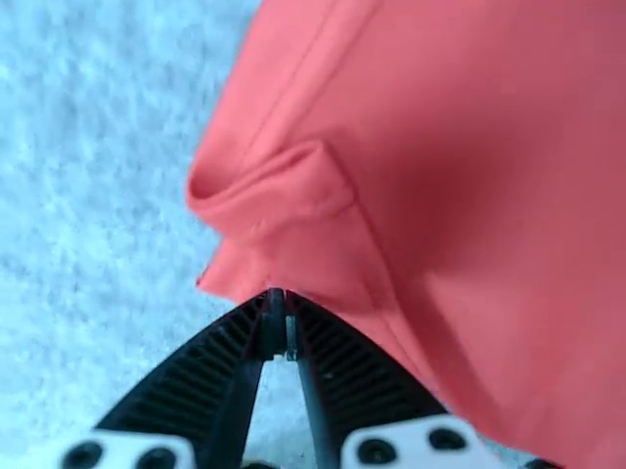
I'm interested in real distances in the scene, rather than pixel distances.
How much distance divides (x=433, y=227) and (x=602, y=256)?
50 millimetres

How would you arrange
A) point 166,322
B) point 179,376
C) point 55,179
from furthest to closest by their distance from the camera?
point 166,322, point 55,179, point 179,376

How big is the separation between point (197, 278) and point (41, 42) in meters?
0.08

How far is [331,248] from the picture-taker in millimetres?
129

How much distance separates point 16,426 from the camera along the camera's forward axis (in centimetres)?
23.1

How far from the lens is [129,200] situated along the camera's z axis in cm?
12.7

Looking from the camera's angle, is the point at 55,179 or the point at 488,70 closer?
the point at 488,70

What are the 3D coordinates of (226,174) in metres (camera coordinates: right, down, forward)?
(-0.020, -0.015, 0.118)

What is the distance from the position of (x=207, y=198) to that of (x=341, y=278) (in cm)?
4.7

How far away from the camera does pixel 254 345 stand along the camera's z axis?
0.11 metres

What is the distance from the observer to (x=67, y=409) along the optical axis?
8.43 inches

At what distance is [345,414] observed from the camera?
8.3 cm

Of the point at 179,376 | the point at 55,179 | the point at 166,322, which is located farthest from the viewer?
the point at 166,322

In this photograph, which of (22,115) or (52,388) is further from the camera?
(52,388)

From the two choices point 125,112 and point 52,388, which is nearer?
point 125,112

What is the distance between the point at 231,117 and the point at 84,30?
36 mm

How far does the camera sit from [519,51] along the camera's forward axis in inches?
3.71

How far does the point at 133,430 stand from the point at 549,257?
11.6cm

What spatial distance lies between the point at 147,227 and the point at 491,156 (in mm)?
97

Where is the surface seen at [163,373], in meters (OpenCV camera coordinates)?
(-0.029, 0.030, 0.094)

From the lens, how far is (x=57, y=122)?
11.2 centimetres

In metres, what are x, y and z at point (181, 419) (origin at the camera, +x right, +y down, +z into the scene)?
(-0.022, 0.035, 0.082)

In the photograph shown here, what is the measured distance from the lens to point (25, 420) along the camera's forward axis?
0.23 metres
